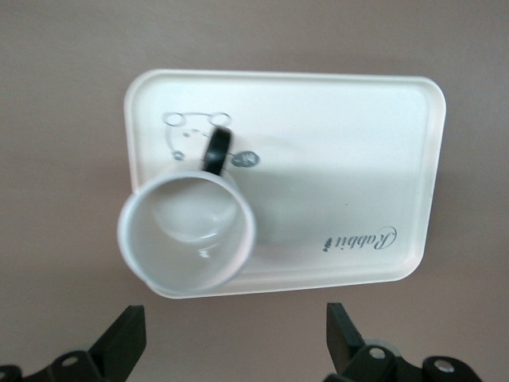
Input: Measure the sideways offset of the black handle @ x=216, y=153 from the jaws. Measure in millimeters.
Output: Left 19 mm
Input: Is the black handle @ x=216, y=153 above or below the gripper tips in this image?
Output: Above
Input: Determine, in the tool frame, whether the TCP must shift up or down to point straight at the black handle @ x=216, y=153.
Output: Up
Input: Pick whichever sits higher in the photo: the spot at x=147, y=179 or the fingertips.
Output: The spot at x=147, y=179
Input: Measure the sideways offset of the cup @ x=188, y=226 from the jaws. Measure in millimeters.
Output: Left 58 mm
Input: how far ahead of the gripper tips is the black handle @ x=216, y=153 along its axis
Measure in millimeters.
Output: 66 mm
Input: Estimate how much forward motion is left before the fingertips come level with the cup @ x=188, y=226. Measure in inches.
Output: 5.6 in
